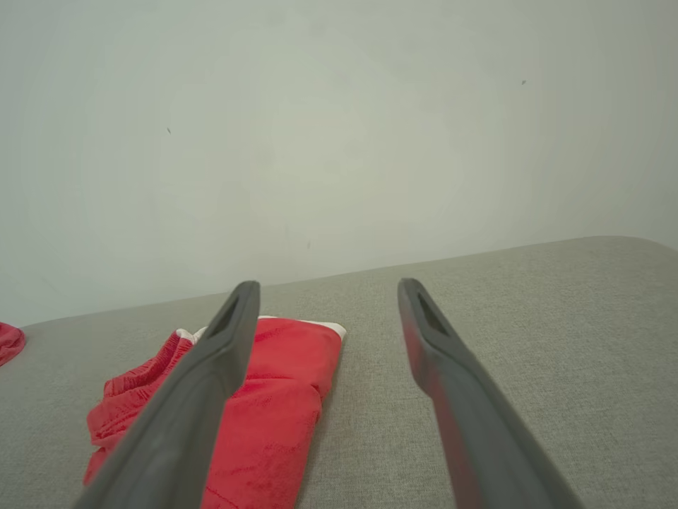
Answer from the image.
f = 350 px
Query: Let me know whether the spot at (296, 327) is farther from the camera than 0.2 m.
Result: Yes
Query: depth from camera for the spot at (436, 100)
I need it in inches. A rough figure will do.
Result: 22
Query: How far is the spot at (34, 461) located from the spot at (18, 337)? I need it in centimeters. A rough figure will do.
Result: 33
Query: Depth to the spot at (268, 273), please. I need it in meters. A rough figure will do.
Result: 0.68
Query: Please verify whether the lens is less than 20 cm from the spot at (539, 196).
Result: No
